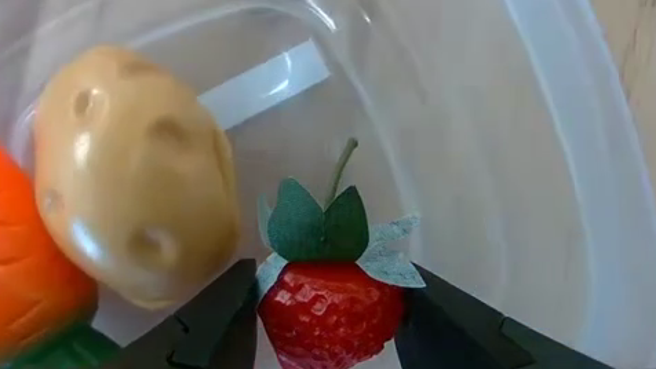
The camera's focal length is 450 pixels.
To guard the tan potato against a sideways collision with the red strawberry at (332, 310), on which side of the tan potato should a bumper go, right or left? right
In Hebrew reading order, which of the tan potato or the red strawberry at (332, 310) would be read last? the tan potato
